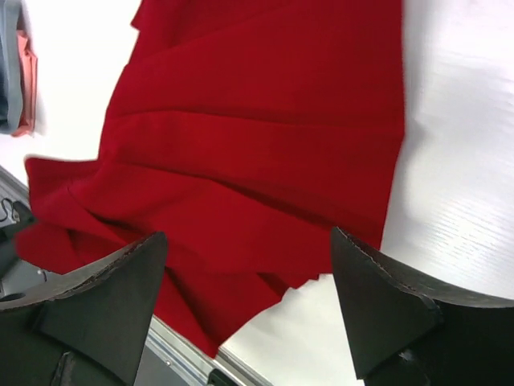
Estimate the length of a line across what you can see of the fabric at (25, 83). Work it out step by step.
Actual size ≈ 16.7 cm
Edge pixels: (22, 134), (28, 38)
Size in pixels = √((28 − 22)² + (134 − 38)²) = 96 px
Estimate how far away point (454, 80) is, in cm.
21.0
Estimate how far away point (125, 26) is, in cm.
37.6
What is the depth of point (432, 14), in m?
0.208
